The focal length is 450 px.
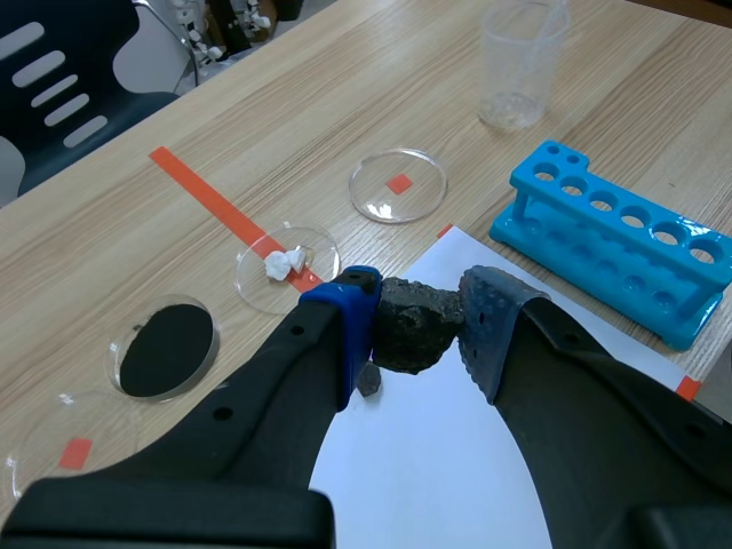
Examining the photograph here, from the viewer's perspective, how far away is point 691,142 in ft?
1.358

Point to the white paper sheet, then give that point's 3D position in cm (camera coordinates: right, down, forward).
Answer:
[458,482], at (5.6, 12.6, 28.3)

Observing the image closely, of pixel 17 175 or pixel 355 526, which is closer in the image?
pixel 355 526

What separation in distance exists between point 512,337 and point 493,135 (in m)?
0.381

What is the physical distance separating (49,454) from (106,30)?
936 millimetres

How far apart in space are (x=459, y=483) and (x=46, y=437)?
0.302m

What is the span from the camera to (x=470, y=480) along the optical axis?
28.3cm

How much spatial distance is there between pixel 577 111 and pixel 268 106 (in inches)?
13.15

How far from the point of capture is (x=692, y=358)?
1.005ft

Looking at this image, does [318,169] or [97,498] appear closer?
[97,498]

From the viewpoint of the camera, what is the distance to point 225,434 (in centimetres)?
7.1

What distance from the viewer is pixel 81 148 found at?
98.4 centimetres

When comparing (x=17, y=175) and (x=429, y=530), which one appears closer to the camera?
(x=429, y=530)

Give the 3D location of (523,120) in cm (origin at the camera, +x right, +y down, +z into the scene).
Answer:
(15.1, -16.0, 44.2)

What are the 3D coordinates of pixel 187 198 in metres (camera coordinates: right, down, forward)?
(-0.184, -0.085, 0.449)

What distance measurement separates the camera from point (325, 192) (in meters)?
0.432

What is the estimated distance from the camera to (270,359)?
90 millimetres

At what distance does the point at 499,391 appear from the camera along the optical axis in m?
0.126

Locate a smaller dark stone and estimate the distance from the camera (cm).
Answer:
(368, 381), 31.2 cm
